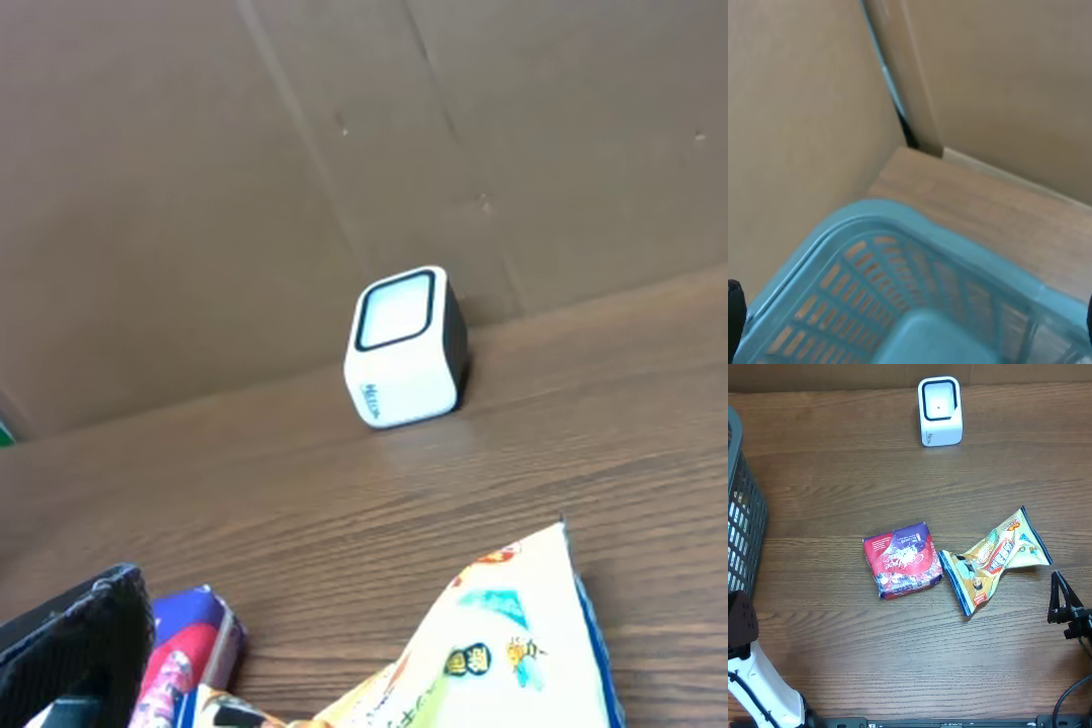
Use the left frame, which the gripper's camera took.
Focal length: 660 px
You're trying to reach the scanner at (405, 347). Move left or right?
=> My answer: left.
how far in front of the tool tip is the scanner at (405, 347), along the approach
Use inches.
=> Still 16.3 inches.
